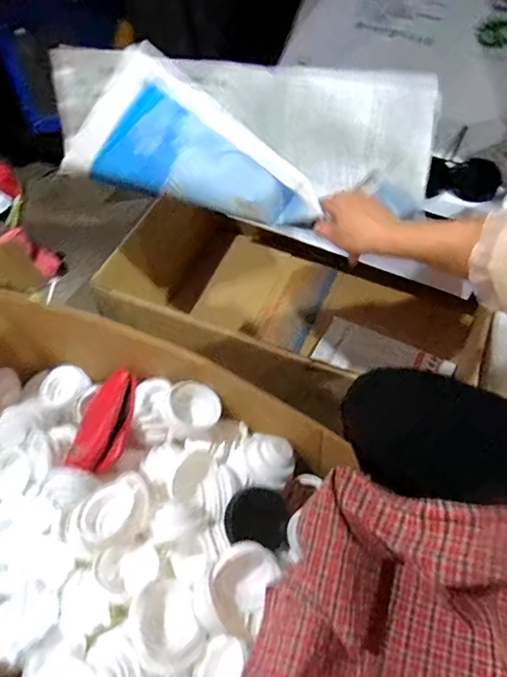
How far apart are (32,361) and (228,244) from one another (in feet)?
1.78

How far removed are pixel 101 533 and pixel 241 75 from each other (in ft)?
2.07

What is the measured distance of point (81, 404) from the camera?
85.8 cm

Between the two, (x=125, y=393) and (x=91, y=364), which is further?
(x=91, y=364)

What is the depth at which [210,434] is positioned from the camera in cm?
72.6

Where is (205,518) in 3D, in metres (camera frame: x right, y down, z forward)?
(-0.064, 0.241, 0.636)

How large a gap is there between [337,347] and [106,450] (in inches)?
21.03

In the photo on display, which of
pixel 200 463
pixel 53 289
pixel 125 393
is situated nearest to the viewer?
pixel 200 463

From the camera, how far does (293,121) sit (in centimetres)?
67.4

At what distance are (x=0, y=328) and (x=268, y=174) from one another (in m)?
0.58

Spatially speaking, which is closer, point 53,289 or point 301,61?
point 301,61

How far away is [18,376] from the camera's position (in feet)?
2.88

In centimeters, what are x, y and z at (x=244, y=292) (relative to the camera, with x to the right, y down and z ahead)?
(-2.1, -11.0, 113.1)

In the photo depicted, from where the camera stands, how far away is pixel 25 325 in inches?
34.25

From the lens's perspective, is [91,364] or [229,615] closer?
[229,615]

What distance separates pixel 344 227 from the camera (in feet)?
1.85

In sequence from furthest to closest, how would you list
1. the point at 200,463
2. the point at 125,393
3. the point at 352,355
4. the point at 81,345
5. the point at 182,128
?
1. the point at 352,355
2. the point at 81,345
3. the point at 125,393
4. the point at 200,463
5. the point at 182,128

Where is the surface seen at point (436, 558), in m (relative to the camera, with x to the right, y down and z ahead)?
(0.170, 0.204, 0.441)

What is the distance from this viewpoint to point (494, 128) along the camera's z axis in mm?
918

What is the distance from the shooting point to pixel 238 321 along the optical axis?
43.80 inches

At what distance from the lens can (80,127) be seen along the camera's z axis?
0.62m

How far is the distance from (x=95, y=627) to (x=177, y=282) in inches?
30.58

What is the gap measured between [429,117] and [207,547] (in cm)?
68.4
